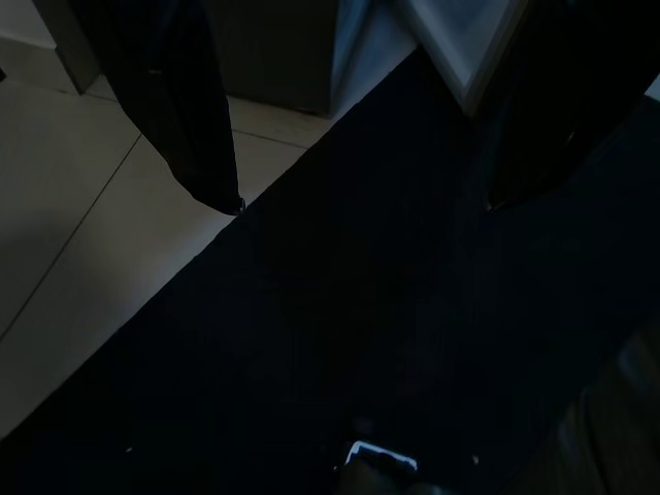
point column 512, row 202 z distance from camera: 10.2 centimetres
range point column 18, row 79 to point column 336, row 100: 67.7 centimetres
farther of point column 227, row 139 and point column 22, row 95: Point column 22, row 95
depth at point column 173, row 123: 7.6 centimetres
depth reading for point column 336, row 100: 86.5 centimetres
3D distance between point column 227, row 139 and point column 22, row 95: 104.5 centimetres
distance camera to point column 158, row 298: 71.0 centimetres
